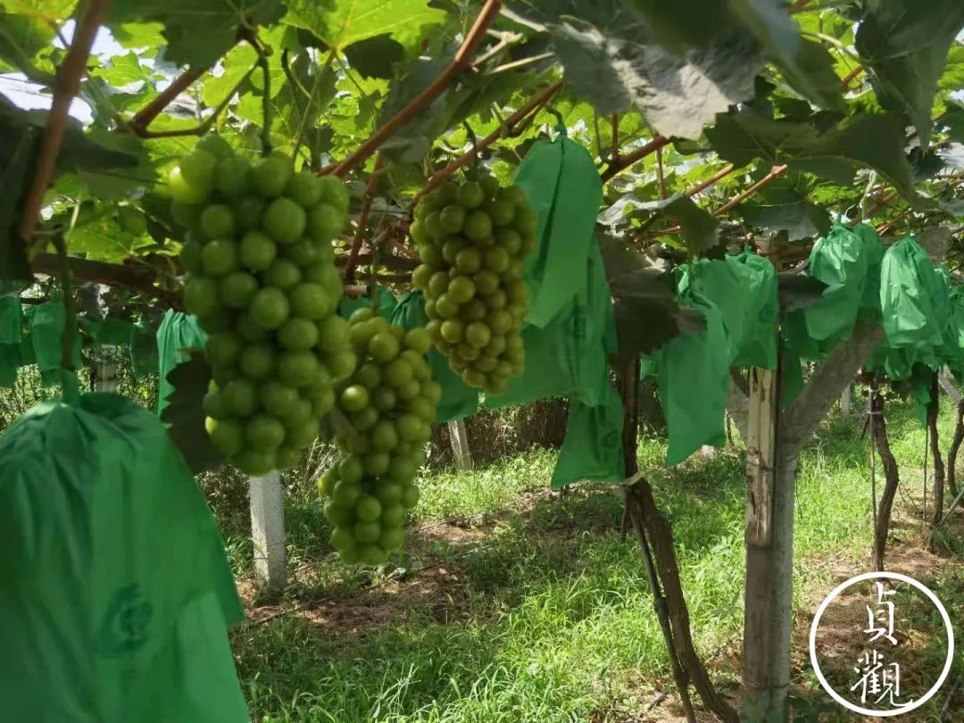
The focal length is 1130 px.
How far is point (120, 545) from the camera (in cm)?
71.0
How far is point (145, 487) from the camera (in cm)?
71.8
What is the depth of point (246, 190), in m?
0.70
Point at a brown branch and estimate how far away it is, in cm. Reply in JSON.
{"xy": [489, 140], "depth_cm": 100.6}
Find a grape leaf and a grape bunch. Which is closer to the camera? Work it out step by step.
Grape leaf: at (817, 144), depth ≈ 91.9 cm
Grape bunch: at (262, 298), depth ≈ 67.8 cm
Compare the depths: 67.8 < 91.9
Closer: grape bunch
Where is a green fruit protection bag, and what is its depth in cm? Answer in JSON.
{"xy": [569, 312], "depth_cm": 108.2}
